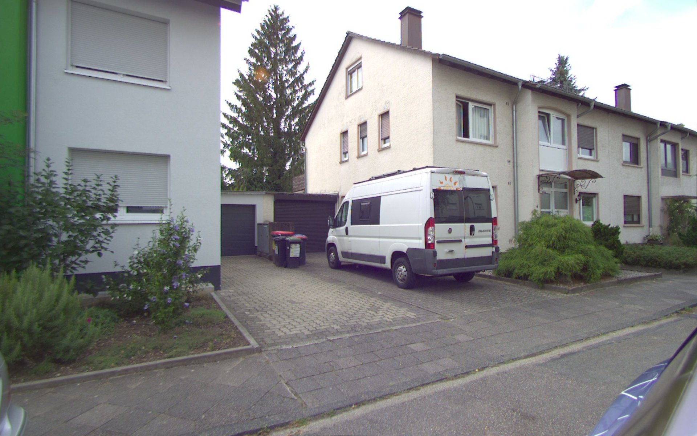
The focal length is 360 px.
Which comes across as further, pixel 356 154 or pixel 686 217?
pixel 686 217

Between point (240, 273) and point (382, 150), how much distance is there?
6.65 metres

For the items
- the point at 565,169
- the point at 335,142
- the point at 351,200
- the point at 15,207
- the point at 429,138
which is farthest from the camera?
the point at 335,142

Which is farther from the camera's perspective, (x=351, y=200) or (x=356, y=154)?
(x=356, y=154)

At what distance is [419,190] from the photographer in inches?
292

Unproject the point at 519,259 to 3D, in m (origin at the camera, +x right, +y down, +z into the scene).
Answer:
(4.27, 1.08, 8.79)

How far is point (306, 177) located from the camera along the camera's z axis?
768 inches

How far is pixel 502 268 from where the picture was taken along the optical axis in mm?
8886

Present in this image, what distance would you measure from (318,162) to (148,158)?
11517 mm

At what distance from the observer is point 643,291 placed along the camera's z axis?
24.8 feet

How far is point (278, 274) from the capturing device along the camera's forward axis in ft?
32.3

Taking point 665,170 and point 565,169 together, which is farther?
point 665,170

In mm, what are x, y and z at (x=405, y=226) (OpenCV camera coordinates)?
(1324, 269, 7760)

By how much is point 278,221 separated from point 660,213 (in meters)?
18.4

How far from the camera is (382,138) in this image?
13.6m

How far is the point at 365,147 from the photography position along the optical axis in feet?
48.7

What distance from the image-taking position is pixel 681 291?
7.56 metres

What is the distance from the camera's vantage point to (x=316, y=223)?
1583 cm

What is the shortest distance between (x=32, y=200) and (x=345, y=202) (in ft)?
23.1

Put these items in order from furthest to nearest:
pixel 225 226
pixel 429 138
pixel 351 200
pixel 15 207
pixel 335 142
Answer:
pixel 335 142 > pixel 225 226 > pixel 429 138 > pixel 351 200 > pixel 15 207

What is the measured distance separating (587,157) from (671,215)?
21.4 feet

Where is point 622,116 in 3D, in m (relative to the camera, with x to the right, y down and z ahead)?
(12.74, -4.30, 16.49)

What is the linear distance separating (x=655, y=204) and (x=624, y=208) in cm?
270
